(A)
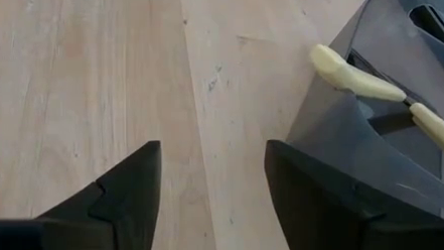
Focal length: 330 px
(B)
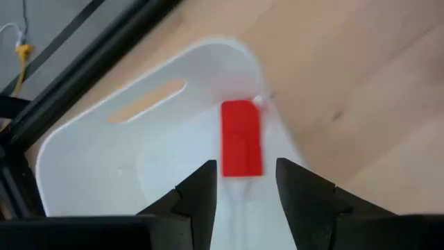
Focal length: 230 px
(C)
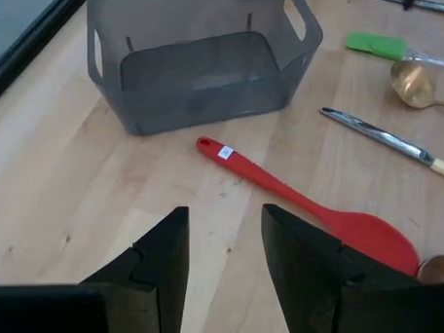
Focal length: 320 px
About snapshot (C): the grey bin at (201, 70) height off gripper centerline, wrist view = 3 centimetres up.
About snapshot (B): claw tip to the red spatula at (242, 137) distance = 7 centimetres.
